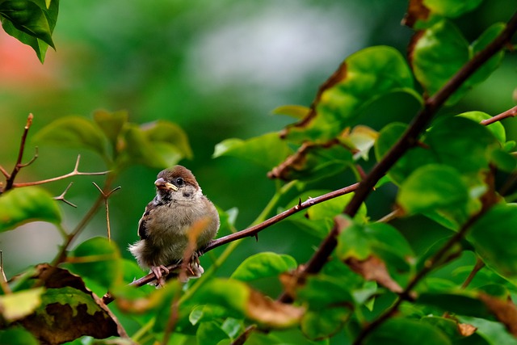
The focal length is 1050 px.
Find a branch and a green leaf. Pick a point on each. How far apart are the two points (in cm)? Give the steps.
Branch: at (248, 231), depth ≈ 82.9 cm
Green leaf: at (353, 93), depth ≈ 65.3 cm
Offset across the image ≈ 11.7 cm
Depth offset = 82.9 - 65.3 = 17.6 cm
Straight-line distance = sqrt(offset across the image^2 + depth offset^2) = sqrt(11.7^2 + 17.6^2) = 21.1 cm
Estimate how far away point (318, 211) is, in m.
0.811
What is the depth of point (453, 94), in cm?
64.6
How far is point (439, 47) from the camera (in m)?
0.646
